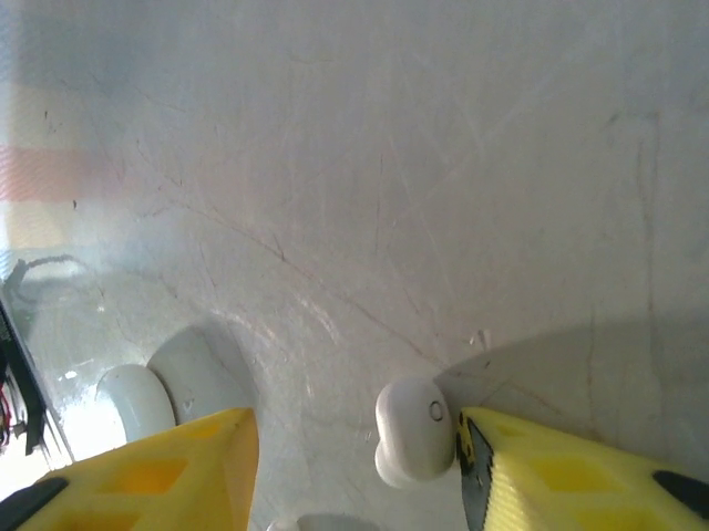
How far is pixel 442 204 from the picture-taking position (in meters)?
0.092

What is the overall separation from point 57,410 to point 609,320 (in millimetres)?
366

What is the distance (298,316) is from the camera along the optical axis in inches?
4.98

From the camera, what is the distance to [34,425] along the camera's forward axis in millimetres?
355

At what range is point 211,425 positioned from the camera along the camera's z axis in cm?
8.2

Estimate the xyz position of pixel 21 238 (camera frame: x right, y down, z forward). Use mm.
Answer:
(-242, -21, 319)

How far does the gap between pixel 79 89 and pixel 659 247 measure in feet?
0.813

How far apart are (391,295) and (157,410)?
126mm

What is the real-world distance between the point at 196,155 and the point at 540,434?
0.134 m

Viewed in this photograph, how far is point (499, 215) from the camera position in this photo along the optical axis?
8.4cm

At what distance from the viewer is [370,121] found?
0.101m

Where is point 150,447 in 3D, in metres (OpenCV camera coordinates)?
(-0.034, 0.030, 0.073)

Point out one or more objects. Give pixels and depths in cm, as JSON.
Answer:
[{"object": "white earbud", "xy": [413, 445], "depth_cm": 9.0}]

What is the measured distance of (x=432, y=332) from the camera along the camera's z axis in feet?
0.319

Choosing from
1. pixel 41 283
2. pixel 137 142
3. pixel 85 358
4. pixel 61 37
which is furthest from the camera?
pixel 41 283

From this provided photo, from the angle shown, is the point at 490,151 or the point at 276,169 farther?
the point at 276,169

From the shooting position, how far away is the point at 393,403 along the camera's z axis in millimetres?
93

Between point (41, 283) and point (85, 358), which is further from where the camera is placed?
point (41, 283)
